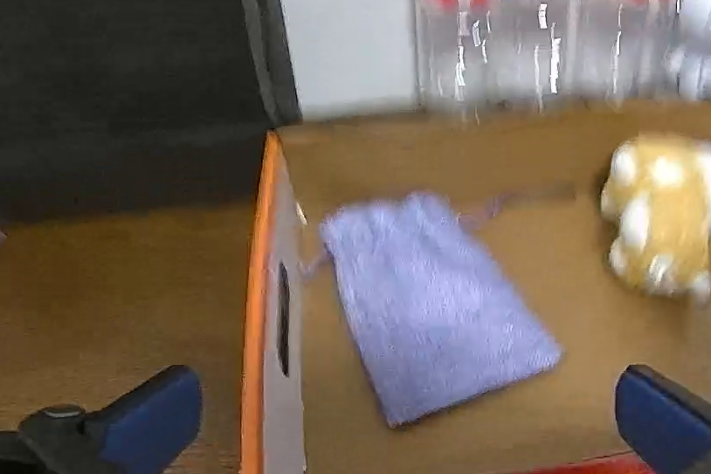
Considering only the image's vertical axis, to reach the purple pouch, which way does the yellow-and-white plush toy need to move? down
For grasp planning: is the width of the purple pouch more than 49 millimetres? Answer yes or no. Yes
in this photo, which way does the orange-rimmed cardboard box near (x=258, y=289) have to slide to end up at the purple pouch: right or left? right
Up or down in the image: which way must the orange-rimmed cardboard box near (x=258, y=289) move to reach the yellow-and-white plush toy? up
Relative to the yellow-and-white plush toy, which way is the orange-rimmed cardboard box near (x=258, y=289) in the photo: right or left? left
